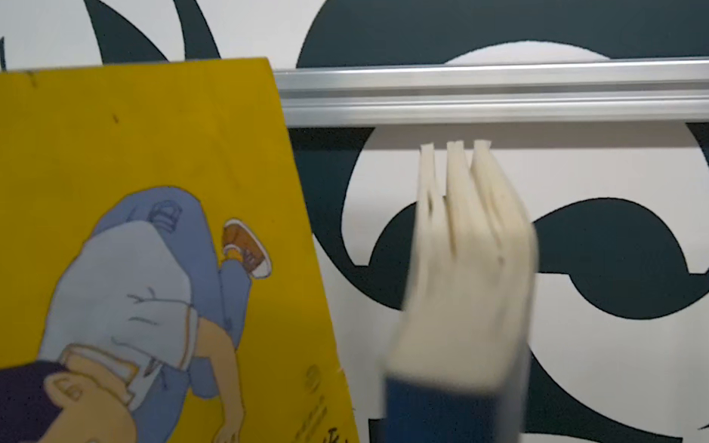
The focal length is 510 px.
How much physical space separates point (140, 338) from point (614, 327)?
0.295 meters

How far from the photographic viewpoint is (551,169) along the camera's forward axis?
30.3cm

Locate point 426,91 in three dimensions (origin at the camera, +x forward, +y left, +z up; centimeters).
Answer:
(28.4, -4.2, 6.8)

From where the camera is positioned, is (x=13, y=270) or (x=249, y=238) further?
(x=249, y=238)

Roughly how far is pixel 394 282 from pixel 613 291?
15.0 cm

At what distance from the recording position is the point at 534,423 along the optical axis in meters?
0.352

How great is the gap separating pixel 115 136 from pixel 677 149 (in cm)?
28.8

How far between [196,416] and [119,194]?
0.180ft

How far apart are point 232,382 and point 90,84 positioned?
78 mm

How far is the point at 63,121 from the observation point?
4.68 inches

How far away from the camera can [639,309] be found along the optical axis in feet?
1.011

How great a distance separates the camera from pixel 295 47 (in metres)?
0.330

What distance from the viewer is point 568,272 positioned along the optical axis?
31.7 centimetres

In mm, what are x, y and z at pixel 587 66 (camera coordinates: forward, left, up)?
(250, -123, 77)

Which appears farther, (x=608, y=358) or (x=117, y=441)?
(x=608, y=358)

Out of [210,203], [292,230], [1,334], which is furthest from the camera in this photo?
[292,230]

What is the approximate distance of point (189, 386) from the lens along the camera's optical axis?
14.0 cm

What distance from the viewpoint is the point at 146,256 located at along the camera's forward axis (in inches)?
5.24

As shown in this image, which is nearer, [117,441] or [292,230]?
[117,441]

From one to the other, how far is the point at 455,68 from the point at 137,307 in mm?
202

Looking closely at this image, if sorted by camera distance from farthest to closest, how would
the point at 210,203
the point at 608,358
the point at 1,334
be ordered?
the point at 608,358 > the point at 210,203 > the point at 1,334

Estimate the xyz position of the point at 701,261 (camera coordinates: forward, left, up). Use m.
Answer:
(0.288, -0.223, -0.025)

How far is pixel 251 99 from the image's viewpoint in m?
0.176
